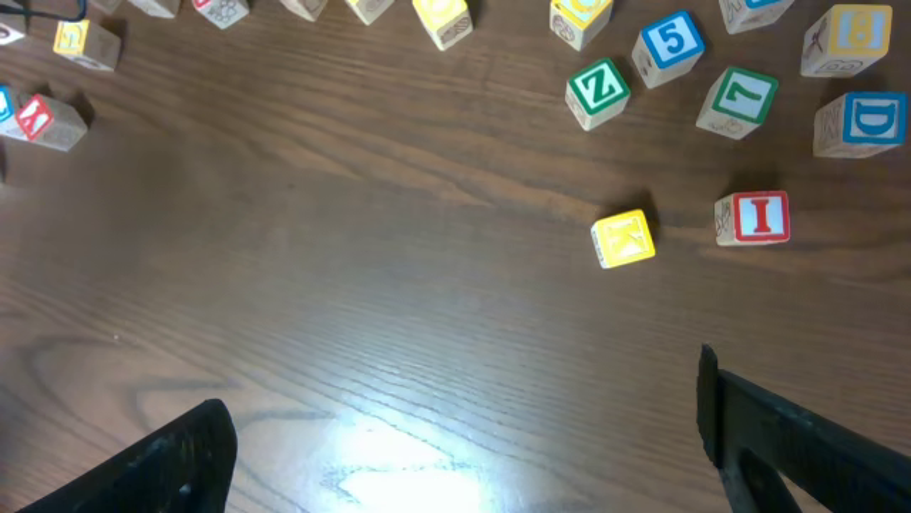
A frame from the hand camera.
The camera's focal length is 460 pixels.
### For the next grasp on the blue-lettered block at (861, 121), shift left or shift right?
Right!

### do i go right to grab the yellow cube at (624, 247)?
yes

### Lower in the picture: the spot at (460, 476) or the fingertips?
In the picture, the spot at (460, 476) appears lower than the fingertips.

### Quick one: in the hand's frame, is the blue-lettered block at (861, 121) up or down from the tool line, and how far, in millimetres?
You'd move 31 millimetres up.

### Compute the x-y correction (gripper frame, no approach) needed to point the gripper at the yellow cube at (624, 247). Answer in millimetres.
Shift 106 millimetres right and 44 millimetres down.

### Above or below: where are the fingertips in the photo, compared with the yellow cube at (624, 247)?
In the photo, the fingertips are below the yellow cube at (624, 247).

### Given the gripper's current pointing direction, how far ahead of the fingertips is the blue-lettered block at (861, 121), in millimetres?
Around 203 millimetres to go.

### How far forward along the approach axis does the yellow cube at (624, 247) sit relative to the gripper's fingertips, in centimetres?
19.2 centimetres along the approach axis.

